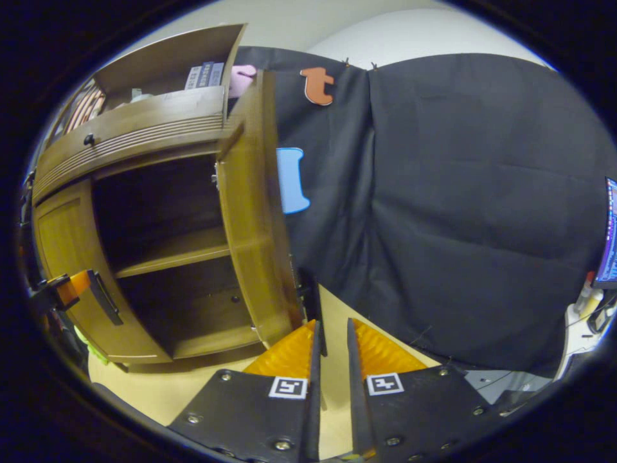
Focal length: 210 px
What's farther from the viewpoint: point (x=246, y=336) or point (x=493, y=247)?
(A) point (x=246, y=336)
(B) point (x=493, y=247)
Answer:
B
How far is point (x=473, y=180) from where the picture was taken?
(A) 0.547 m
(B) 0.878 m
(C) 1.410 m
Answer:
A
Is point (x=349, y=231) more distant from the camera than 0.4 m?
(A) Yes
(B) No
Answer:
A
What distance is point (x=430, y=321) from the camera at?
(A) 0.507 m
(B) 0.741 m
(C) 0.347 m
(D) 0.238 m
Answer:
B
